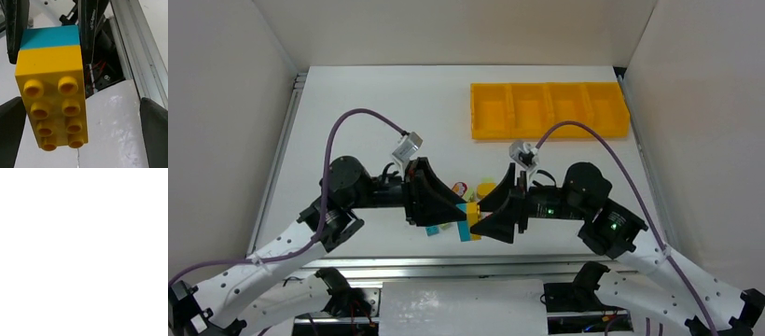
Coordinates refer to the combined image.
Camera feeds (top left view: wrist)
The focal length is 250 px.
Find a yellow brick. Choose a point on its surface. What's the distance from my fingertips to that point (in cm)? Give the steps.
Where the fingertips would meet: pixel (81, 103), depth: about 14.9 cm
Yellow brick: pixel (53, 95), depth: about 12.0 cm
Forward = object depth - fingertip depth = 12.0 - 14.9 = -2.9 cm
Right of the fingertips: about -1.3 cm
Down from the fingertips: about -0.7 cm
Straight-line distance = sqrt(forward^2 + right^2 + down^2) = sqrt((-2.9)^2 + (-1.3)^2 + (-0.7)^2) = 3.3 cm
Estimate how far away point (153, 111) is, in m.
0.118
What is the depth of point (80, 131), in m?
0.135
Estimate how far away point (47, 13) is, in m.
0.479
